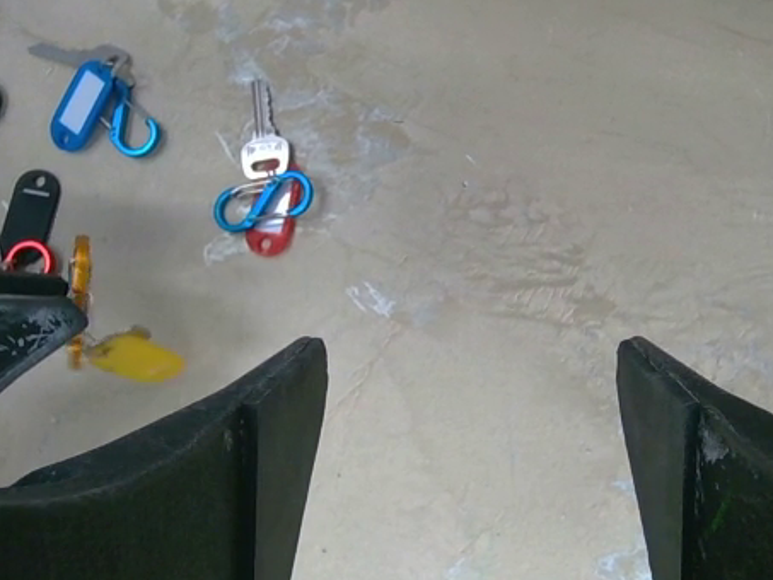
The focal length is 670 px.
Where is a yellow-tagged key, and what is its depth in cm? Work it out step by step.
Pixel: (128, 353)
Endpoints: (98, 341), (182, 369)
Apparent size = sqrt((182 - 98)^2 + (369 - 341)^2) = 89 px
Actual size ≈ 3.9 cm
Depth = focal length * actual size / apparent size = 670 * 3.9 / 89 = 29.4 cm
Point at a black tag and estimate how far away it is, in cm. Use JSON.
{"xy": [33, 205], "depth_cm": 33.2}
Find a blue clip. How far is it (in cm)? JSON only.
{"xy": [268, 188], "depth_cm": 32.5}
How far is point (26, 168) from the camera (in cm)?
33.7
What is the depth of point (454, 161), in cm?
33.2
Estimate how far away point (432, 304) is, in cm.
32.3
